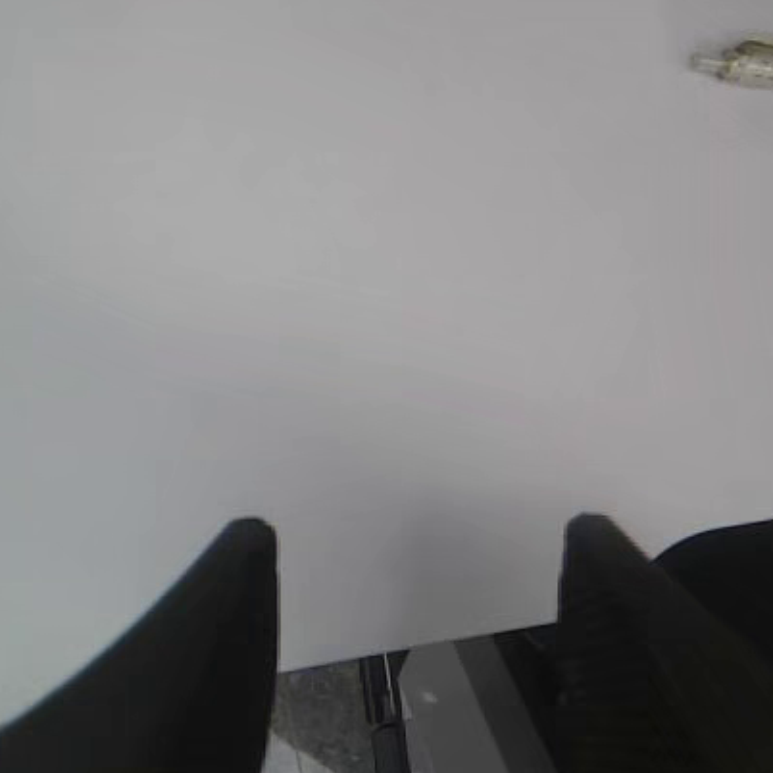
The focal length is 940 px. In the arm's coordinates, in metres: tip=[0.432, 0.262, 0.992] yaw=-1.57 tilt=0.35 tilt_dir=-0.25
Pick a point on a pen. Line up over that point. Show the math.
Pen: pixel (758, 64)
Going straight down, the gripper lands at: (356, 403)
Offset right in the picture ≈ 0.145 m
Offset up in the picture ≈ 0.125 m
Picture right, in the arm's axes = (cos(yaw), sin(yaw)) = (cos(-1.57), sin(-1.57)) = (0.001, -1.000)
Picture up, in the arm's axes = (-sin(yaw), cos(yaw)) = (1.000, 0.001)
Move = offset right × picture right + offset up × picture up = 0.145 × (0.001, -1.000) + 0.125 × (1.000, 0.001) = (0.125, -0.145) m
New position = tip + move = (0.432, 0.262) + (0.125, -0.145) = (0.557, 0.117) m
Distance to move = √(0.125² + (-0.145)²) = 0.191 m
Lined up already (within 0.02 m)? 0.191 ≥ 0.02, so no
